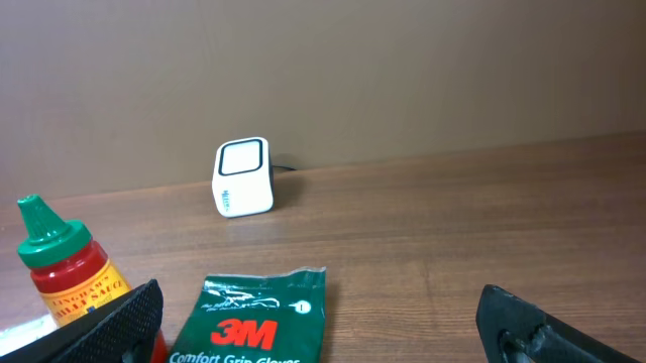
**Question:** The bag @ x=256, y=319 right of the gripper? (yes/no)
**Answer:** no

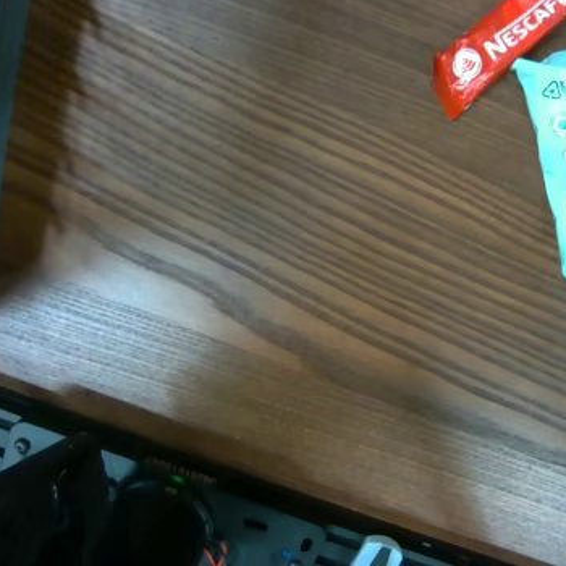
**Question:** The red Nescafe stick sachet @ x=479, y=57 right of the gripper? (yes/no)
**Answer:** yes

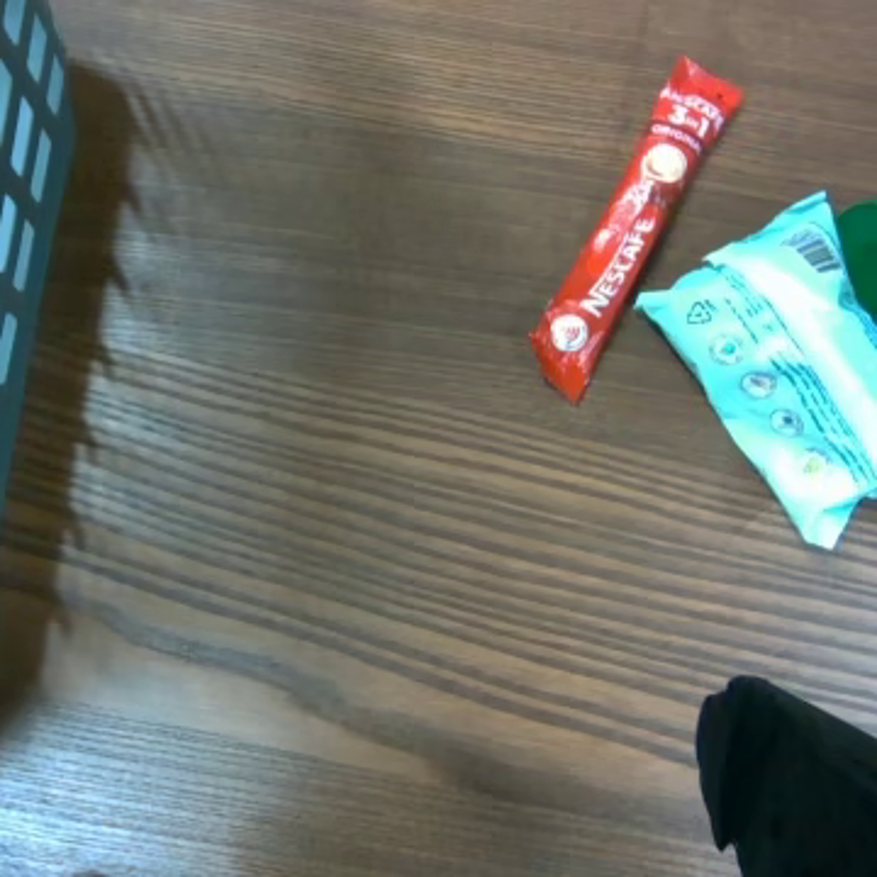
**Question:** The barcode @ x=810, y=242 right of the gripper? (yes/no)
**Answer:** yes

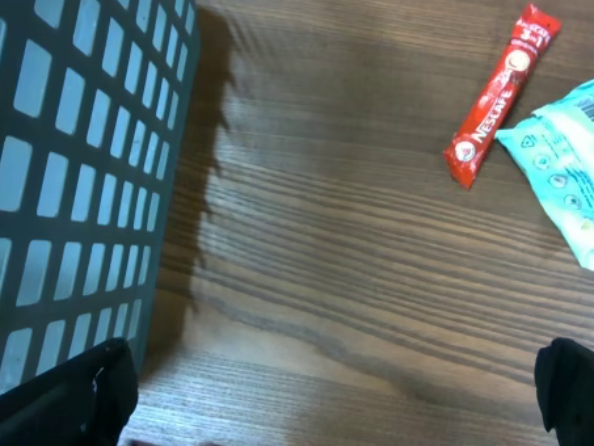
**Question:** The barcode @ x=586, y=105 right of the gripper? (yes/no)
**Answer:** yes

